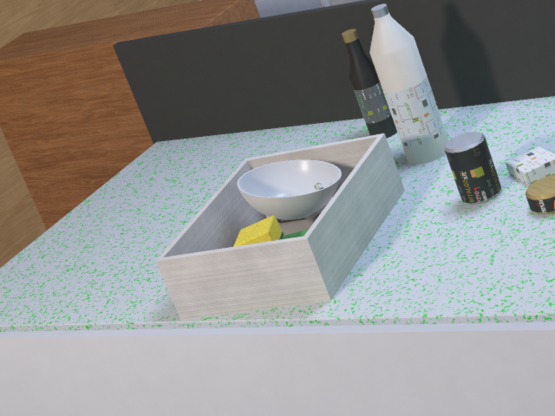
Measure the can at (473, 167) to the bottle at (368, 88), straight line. About 0.51 m
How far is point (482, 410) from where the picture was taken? About 2.19 m
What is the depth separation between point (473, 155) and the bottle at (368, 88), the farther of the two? About 0.46 m
